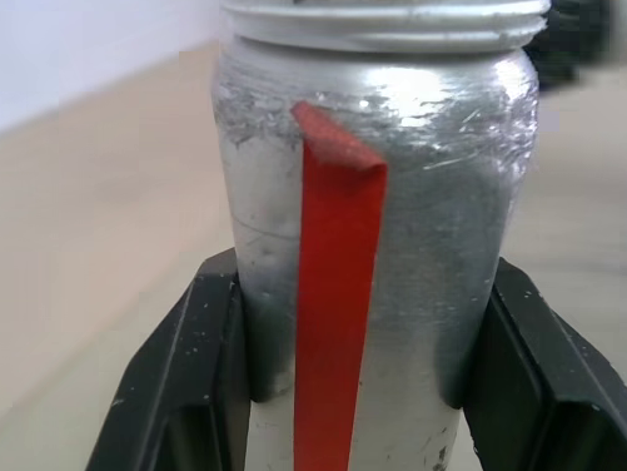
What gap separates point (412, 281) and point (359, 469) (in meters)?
0.039

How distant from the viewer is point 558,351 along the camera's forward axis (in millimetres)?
66

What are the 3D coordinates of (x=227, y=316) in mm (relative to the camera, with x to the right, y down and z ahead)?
(-12, 12, 71)

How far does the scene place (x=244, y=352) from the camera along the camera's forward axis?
8.0 cm

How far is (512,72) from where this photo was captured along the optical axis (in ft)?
0.206

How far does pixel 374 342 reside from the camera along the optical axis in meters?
0.068

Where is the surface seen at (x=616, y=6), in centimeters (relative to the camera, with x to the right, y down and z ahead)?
(14.5, -11.0, 23.7)

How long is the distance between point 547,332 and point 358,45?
0.152 feet

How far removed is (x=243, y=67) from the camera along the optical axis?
6.3 cm

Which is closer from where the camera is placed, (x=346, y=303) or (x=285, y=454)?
(x=346, y=303)

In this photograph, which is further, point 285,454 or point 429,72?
point 285,454

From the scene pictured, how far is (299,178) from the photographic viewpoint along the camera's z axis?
0.061m

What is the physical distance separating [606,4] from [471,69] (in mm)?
233

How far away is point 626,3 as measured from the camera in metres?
0.236

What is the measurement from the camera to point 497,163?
6.2cm

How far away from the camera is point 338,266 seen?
6.1 cm

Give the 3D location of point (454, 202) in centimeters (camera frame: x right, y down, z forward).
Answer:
(1.7, -0.4, 6.1)

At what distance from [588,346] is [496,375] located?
13 millimetres

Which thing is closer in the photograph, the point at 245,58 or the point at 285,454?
the point at 245,58

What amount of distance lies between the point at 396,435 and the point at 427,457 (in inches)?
0.50
